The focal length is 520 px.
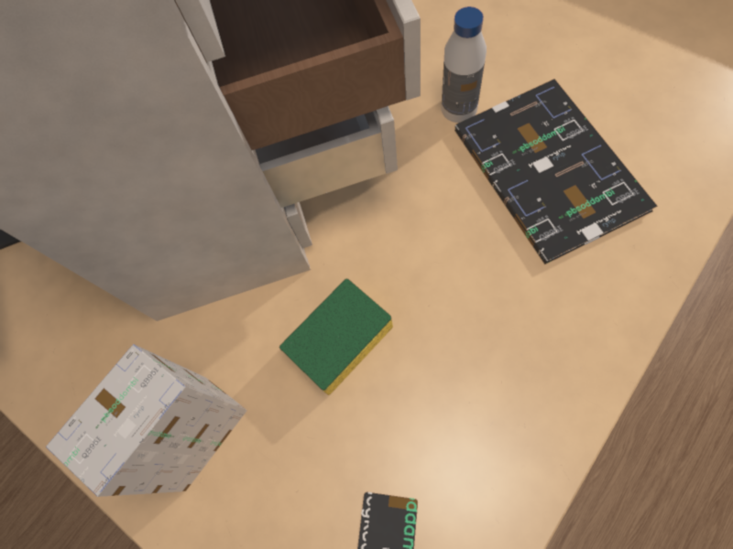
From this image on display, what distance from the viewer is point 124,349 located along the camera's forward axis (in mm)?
602

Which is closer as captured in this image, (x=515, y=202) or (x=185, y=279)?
(x=185, y=279)

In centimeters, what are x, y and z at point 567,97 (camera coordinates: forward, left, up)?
(65.2, -25.0, 22.1)

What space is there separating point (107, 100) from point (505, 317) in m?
0.430

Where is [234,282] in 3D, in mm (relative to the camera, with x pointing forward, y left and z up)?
(582, 147, -9)

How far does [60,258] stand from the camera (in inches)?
17.29

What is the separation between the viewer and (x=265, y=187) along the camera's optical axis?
439 mm

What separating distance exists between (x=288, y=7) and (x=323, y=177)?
15.6 cm

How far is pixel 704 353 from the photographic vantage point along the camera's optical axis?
53.54 inches

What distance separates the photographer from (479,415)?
0.539 metres

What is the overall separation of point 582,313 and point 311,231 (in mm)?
322

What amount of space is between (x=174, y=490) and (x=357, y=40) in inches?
17.96

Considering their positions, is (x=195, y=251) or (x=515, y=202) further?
(x=515, y=202)

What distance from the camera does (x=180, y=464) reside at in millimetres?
490

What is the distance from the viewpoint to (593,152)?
0.621 m

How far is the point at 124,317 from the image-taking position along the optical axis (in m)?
0.616

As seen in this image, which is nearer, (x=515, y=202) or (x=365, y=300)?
(x=365, y=300)

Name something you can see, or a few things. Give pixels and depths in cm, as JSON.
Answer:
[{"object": "book", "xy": [553, 170], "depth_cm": 61.7}, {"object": "sponge", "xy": [337, 336], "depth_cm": 54.3}, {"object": "bottle", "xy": [464, 66], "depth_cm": 57.8}, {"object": "box", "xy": [146, 427], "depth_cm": 40.5}]
